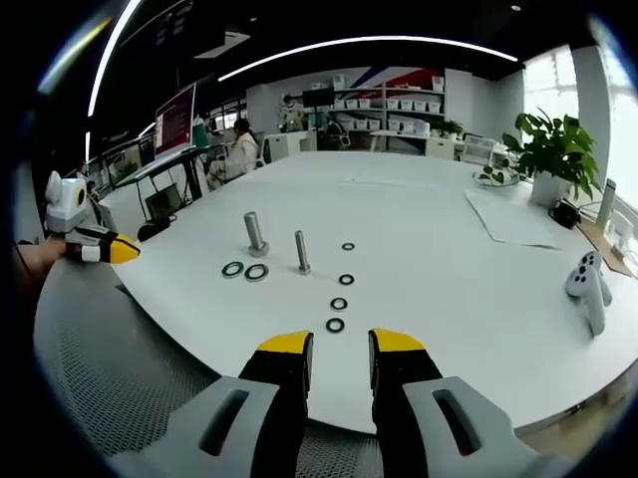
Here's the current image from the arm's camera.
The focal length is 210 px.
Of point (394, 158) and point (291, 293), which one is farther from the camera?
Point (394, 158)
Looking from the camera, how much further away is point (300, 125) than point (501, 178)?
392.1 cm
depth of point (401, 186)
55.6 cm
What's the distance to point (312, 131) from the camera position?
389.2 cm
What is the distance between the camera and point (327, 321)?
21.1 cm
